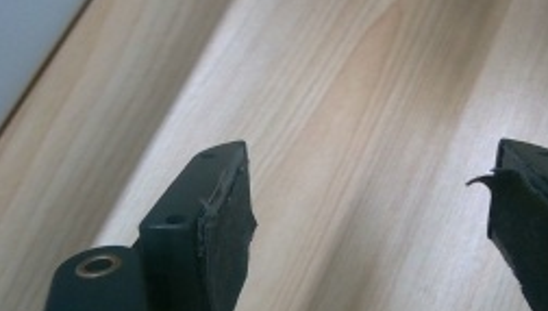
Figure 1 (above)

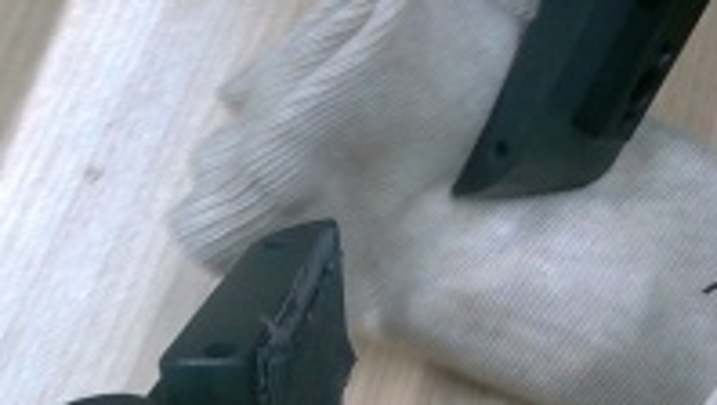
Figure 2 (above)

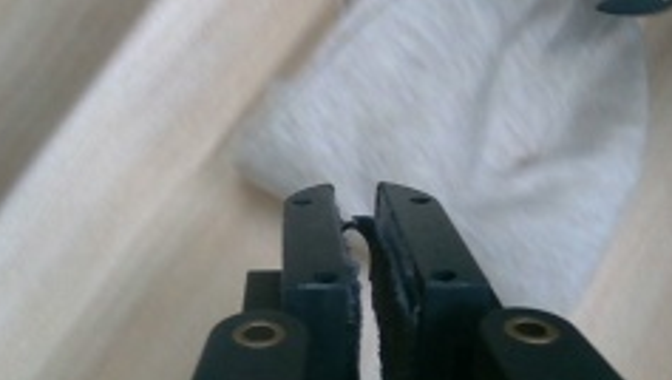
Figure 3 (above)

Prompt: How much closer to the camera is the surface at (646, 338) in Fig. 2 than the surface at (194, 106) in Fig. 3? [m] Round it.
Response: 0.04 metres

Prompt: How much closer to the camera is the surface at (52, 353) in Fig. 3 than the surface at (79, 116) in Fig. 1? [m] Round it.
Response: 0.03 metres

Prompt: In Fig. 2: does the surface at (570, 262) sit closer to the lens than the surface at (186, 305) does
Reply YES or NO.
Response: YES

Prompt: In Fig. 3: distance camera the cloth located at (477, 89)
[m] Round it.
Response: 0.14 metres

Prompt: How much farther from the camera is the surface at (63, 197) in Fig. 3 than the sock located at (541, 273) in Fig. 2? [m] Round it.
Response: 0.03 metres

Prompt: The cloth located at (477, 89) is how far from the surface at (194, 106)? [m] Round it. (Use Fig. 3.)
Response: 0.07 metres

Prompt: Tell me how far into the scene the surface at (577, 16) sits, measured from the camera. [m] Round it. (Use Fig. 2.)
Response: 0.10 metres

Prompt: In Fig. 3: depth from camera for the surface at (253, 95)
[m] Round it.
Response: 0.15 metres

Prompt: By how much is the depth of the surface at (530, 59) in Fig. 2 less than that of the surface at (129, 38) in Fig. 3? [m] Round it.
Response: 0.05 metres

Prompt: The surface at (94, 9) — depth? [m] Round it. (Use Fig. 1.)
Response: 0.18 metres

